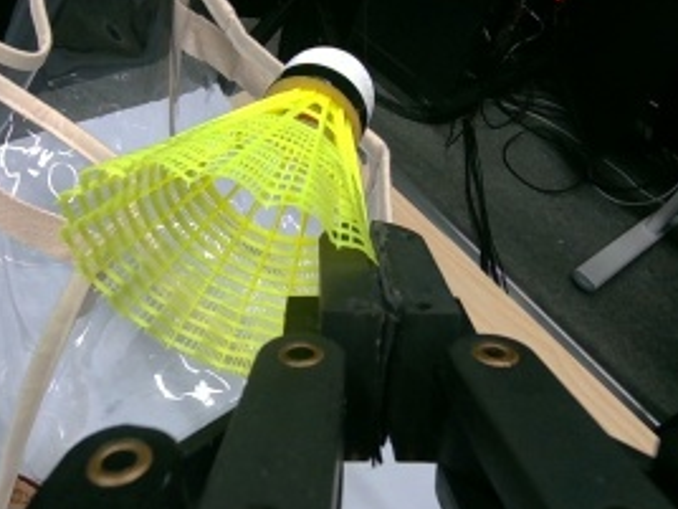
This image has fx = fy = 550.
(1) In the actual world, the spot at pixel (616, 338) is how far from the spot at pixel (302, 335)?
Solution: 1.415 m
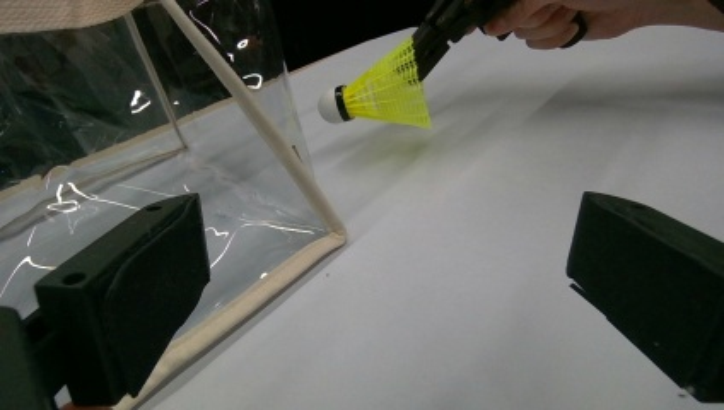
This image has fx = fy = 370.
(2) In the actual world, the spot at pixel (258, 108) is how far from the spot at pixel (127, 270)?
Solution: 0.143 m
